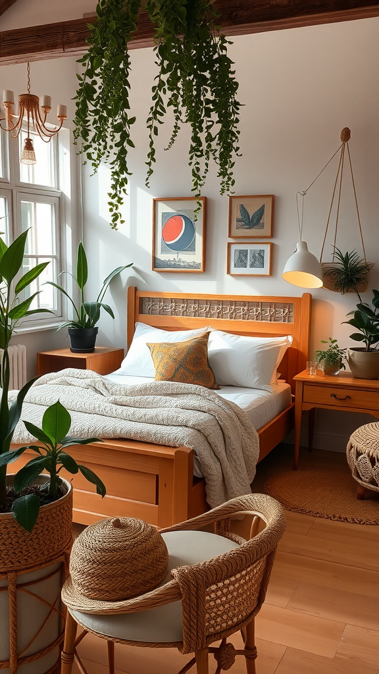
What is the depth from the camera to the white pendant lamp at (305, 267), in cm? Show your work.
Opposite edges: (302, 240), (302, 287)
Real span across the line of sight ≈ 32.6 cm
Apparent span = 287 − 240 = 47 px
Focal length ≈ 600 px
Distance from the camera = focal length × real span / apparent span = 600 × 32.6 / 47 = 416.2 cm
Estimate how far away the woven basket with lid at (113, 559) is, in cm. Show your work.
Opposite edges: (69, 559), (168, 559)
Real span across the line of sight ≈ 26.6 cm
Apparent span = 168 − 69 = 99 px
Distance from the camera = focal length × real span / apparent span = 600 × 26.6 / 99 = 161.2 cm
